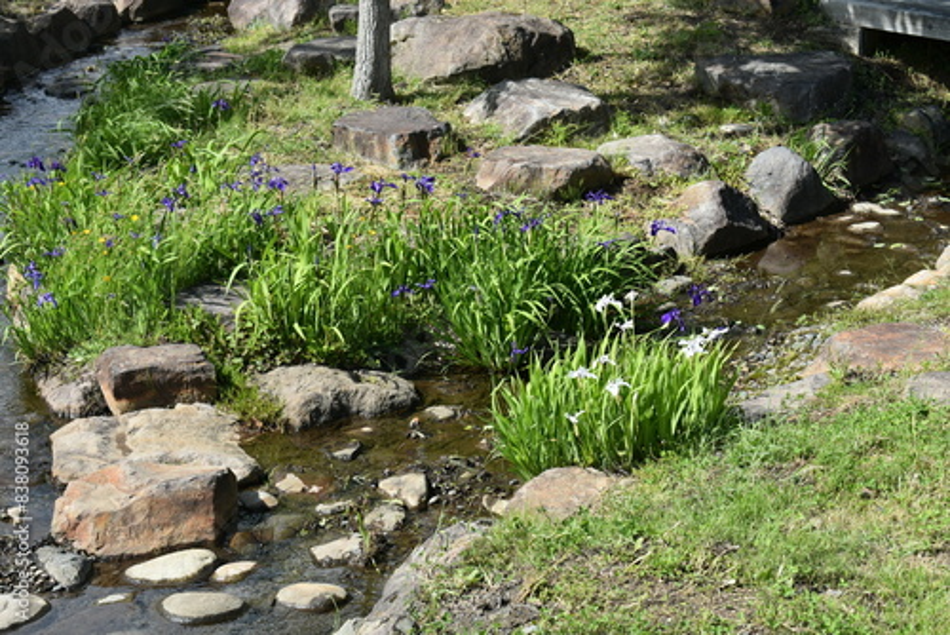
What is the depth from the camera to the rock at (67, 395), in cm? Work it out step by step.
Edge pixels: (38, 394), (102, 394)
Real size across the view ≈ 34.9 cm
Size in pixels = 102 - 38 = 64 px
Focal length ≈ 1280 px
Depth = focal length · real size / size in pixels = 1280 · 34.9 / 64 = 698.0 cm
